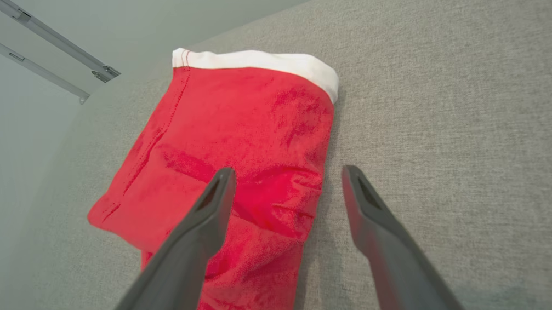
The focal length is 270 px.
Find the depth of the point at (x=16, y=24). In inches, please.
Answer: 30.7 inches
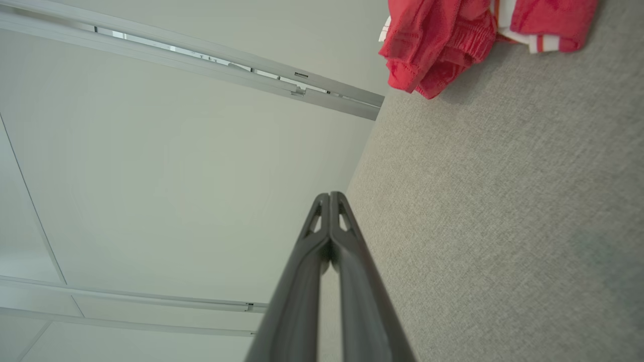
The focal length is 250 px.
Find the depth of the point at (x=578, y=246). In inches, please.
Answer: 4.7 inches
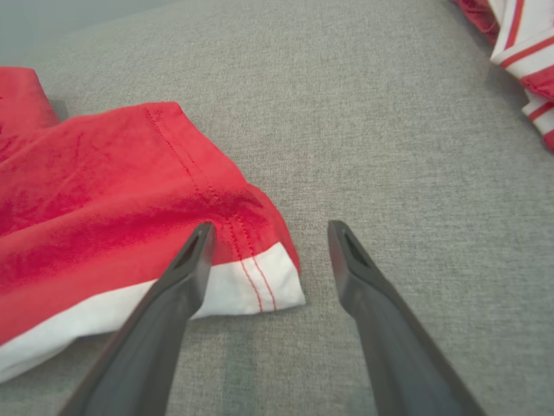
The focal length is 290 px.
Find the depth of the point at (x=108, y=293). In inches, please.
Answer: 4.4 inches
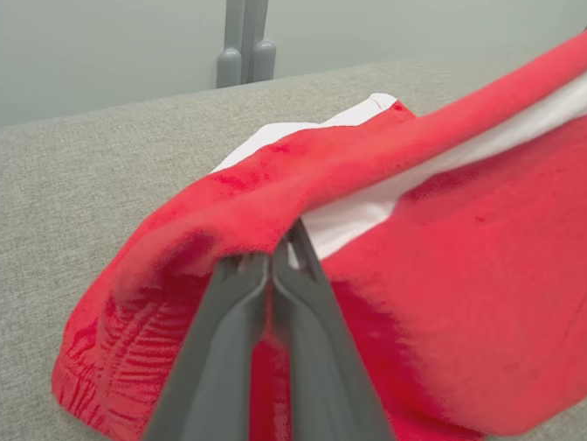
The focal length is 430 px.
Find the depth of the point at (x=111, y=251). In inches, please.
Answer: 8.8 inches
